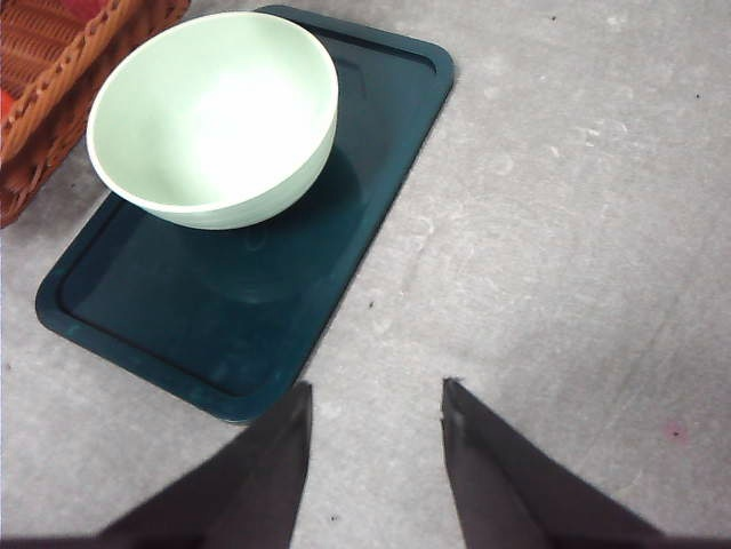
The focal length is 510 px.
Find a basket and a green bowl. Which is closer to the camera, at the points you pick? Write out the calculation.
Basket: pixel (59, 60), depth ≈ 28.8 cm
Green bowl: pixel (211, 128), depth ≈ 32.3 cm
Comparison: 28.8 < 32.3
Answer: basket
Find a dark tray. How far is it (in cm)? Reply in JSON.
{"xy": [217, 315], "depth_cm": 28.6}
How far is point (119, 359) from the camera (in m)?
0.277
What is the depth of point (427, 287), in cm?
28.5
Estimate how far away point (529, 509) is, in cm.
7.2
